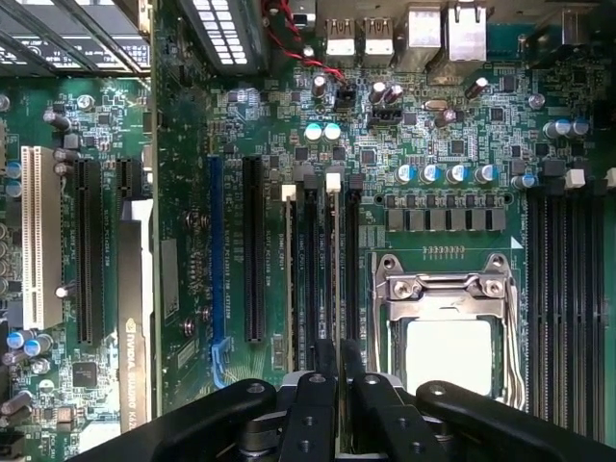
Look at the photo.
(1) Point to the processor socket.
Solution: (448, 337)
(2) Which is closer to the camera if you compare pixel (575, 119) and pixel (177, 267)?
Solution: pixel (177, 267)
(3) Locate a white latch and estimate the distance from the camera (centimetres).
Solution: (333, 181), 17.3 cm
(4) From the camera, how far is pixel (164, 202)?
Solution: 12.5 cm
